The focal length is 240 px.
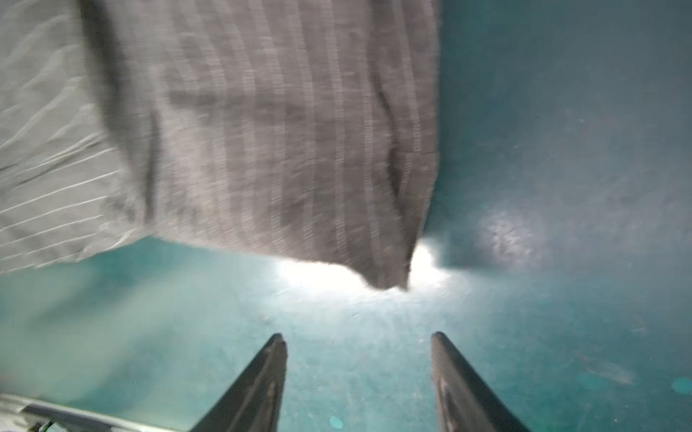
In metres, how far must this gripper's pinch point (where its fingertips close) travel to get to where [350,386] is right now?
0.100

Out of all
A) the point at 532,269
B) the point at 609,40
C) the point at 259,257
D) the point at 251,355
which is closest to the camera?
the point at 609,40

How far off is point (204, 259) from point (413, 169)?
0.151 metres

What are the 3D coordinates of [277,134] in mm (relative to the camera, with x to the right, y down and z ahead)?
(-30, -29, 100)

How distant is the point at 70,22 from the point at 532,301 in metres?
0.245

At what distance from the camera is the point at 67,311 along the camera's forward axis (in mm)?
249

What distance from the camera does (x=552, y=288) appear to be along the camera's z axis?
0.363 ft

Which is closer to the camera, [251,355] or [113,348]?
[251,355]

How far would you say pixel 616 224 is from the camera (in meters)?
0.096

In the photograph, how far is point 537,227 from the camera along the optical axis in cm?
10.4

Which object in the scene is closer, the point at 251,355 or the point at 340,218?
the point at 340,218

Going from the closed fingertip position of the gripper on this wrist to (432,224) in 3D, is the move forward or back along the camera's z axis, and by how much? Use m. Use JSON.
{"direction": "forward", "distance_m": 0.022}

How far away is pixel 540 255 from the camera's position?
108mm

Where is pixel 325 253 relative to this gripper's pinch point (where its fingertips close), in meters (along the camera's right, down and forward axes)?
(-0.009, -0.033, 0.012)

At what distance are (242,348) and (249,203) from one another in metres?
0.139

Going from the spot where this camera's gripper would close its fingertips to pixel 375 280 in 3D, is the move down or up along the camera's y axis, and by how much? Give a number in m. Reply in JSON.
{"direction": "up", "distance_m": 0.021}

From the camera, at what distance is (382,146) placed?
0.338ft

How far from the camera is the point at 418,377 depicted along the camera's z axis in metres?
0.150

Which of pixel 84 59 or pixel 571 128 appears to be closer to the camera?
pixel 571 128

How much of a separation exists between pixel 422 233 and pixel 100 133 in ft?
0.570

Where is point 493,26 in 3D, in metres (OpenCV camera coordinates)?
(0.051, -0.062, 0.087)

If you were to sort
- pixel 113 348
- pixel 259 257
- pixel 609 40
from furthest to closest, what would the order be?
pixel 113 348 > pixel 259 257 > pixel 609 40

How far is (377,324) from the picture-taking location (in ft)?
0.476

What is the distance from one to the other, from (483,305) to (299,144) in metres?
0.115

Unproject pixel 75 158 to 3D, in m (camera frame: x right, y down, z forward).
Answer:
(-0.161, -0.029, 0.142)

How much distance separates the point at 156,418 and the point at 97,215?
0.834ft

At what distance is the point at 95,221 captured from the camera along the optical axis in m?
0.159
